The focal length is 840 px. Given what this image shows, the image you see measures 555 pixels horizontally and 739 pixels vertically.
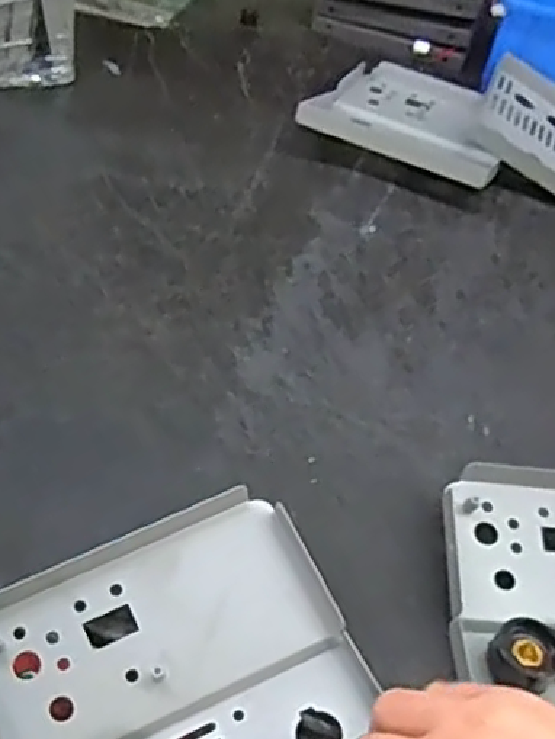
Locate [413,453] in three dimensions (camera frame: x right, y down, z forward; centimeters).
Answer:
(7.6, 5.0, 48.3)

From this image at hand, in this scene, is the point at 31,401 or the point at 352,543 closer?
the point at 352,543

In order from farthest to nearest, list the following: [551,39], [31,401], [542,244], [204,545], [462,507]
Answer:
1. [551,39]
2. [542,244]
3. [31,401]
4. [462,507]
5. [204,545]

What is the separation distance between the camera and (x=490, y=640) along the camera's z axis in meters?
0.39

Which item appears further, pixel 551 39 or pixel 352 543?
pixel 551 39

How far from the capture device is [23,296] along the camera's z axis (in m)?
0.55

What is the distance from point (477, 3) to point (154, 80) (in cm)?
30.2

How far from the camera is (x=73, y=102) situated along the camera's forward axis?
2.483ft

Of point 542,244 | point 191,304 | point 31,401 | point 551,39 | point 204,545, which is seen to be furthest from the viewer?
point 551,39

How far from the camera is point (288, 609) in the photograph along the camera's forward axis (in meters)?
0.38

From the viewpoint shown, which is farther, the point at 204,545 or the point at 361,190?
the point at 361,190

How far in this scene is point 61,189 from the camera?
64.6cm

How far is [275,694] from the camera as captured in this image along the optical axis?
0.36 m

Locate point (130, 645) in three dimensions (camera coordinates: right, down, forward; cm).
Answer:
(-6.6, 12.5, 36.0)

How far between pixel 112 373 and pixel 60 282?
0.341ft

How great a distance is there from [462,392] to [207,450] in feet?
0.55

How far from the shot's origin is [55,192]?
2.107 feet

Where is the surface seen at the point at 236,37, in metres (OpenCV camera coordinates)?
(-0.045, -0.319, 0.880)

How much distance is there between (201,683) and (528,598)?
0.17 meters

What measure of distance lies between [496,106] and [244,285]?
0.32m

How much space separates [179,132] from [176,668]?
1.638ft

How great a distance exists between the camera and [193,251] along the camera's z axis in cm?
61.3

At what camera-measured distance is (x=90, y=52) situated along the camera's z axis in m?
0.82
